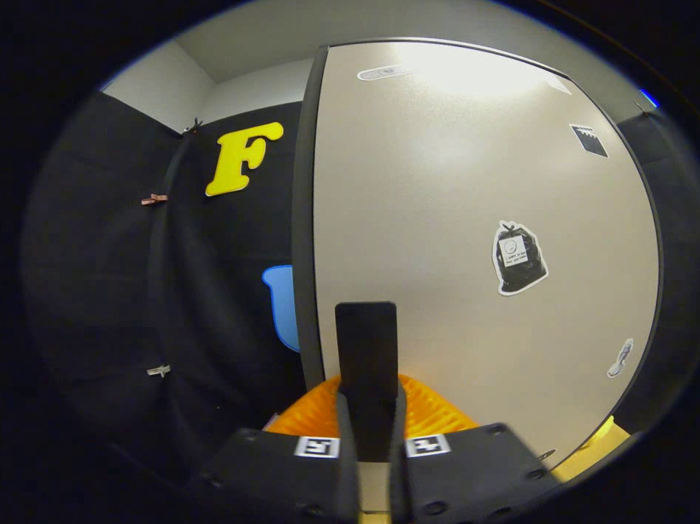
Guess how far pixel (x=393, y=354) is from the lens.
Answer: 10.7 centimetres
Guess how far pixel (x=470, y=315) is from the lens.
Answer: 14.0 centimetres
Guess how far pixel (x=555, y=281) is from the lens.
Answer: 12.7 centimetres
